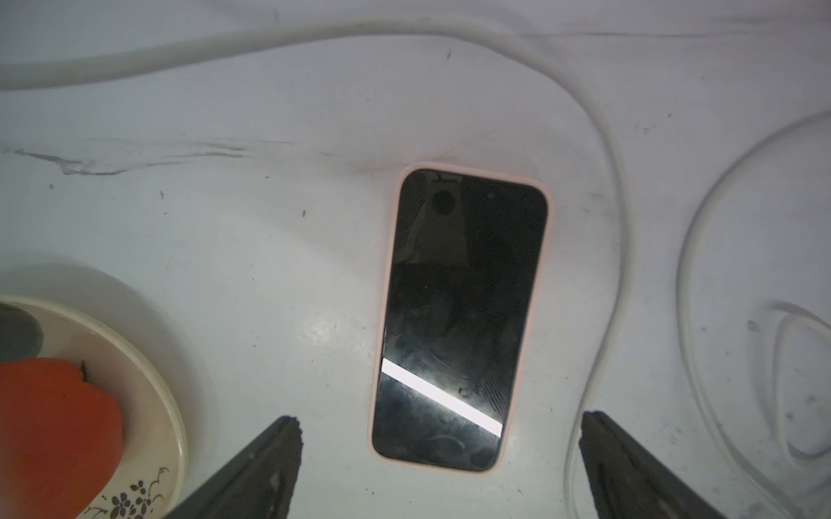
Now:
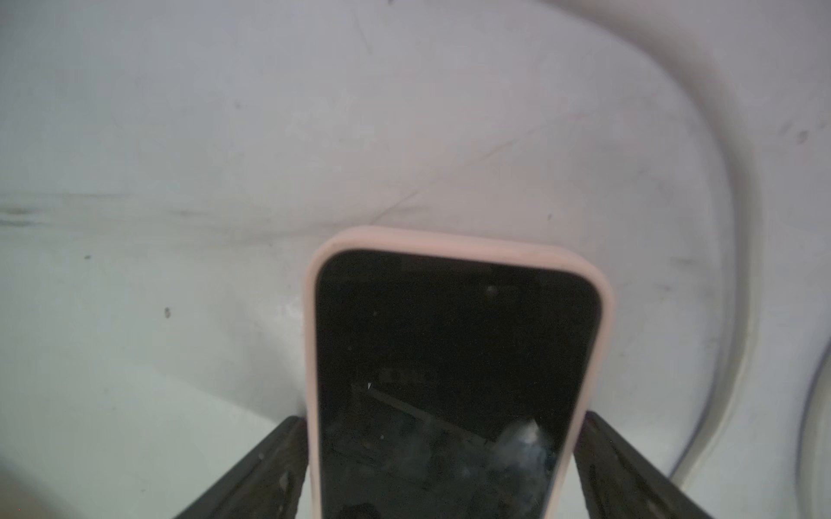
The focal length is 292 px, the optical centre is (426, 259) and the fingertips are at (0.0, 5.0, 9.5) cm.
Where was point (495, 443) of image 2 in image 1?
[491, 294]
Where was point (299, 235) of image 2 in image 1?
[388, 170]
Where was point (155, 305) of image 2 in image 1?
[298, 208]
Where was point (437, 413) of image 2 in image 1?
[457, 273]
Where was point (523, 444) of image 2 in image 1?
[507, 295]
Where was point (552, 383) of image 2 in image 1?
[523, 255]
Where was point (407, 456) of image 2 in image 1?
[440, 302]
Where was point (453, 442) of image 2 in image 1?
[467, 293]
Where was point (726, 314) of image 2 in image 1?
[621, 228]
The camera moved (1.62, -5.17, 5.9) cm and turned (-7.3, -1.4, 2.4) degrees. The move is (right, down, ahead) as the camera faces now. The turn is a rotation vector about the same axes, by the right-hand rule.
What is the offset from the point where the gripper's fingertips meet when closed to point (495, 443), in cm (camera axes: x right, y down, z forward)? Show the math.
Same point in image 1: (491, 294)
Lens distortion: small
With the camera's turn undone = (491, 294) rotated by (7.3, 1.4, -2.4) degrees = (499, 254)
Disparity in y = 254 - 443 = -189 px
Pixels from centre = 254 - 259 = -5 px
Depth = (focal length * move down - pixels from centre * move ahead) / disparity = (292 * (-5.17) - (-5) * 5.9) / (-189) = (-1509.64 - (-29.5)) / (-189) = -1480.14 / (-189) = 7.8 cm
Right of the camera ≈ 1.8 cm
Down from the camera ≈ 4.6 cm
Offset = (right, down, depth) - fingertips = (1.8, 4.6, 7.8) - (0.0, 5.0, 9.5) = (1.8, -0.4, -1.7) cm
Between the fingers? maybe
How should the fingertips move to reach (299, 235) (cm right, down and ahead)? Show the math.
Same point in image 1: (388, 170)
Lens distortion: small, but non-square pixels can throw off triangulation
Depth by eye ≈ 7.6 cm
Right of the camera = (x - centre x) * depth / focal length = (299 - 426) * 7.6 / 292 = -3.3 cm
Down from the camera = (y - centre y) * depth / focal length = (235 - 259) * 7.6 / 292 = -0.6 cm
Offset = (right, down, depth) - fingertips = (-3.3, -0.6, 7.6) - (0.0, 5.0, 9.5) = (-3.3, -5.6, -1.9) cm
Between the fingers? no
